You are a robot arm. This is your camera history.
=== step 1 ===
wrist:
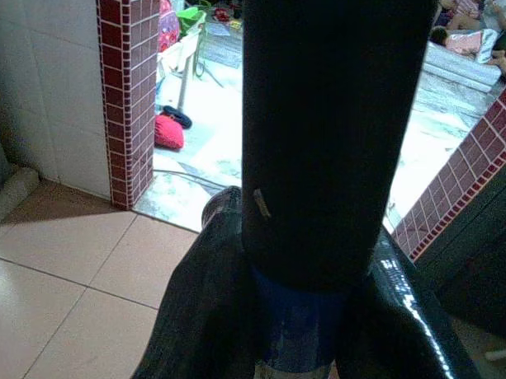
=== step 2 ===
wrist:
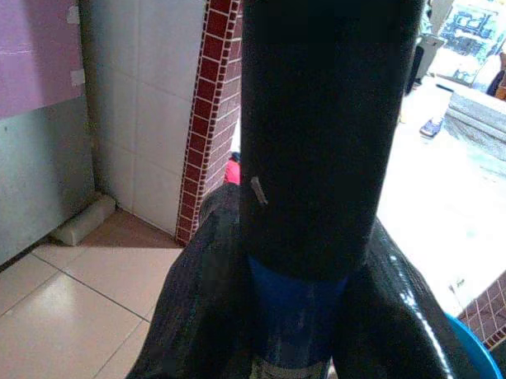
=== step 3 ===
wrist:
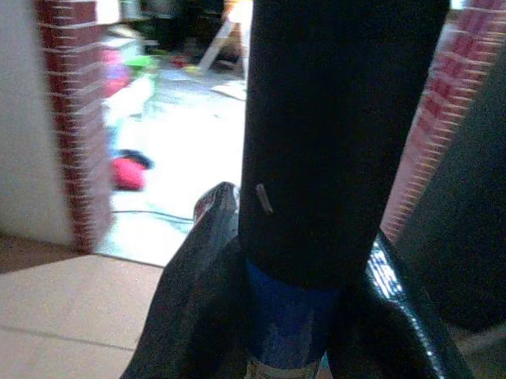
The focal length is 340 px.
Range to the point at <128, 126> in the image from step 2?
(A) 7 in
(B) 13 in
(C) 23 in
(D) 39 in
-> D
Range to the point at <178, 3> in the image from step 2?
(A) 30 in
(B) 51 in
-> A
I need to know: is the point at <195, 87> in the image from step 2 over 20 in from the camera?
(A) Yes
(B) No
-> A
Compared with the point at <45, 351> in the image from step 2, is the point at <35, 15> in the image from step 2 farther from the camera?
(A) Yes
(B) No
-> B
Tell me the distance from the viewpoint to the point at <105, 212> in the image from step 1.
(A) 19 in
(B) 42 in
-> B
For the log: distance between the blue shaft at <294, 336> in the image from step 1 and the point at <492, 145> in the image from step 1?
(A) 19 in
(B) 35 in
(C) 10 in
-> B
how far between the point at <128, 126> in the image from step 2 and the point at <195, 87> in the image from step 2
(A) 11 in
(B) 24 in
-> A
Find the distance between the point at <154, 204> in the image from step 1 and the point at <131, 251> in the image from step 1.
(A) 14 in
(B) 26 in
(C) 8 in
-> C
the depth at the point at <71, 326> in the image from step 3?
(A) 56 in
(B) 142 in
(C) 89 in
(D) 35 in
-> D
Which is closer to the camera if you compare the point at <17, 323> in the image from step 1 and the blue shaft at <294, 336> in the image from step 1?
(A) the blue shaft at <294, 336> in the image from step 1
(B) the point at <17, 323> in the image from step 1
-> A
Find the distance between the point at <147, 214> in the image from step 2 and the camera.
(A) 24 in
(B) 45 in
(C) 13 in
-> B
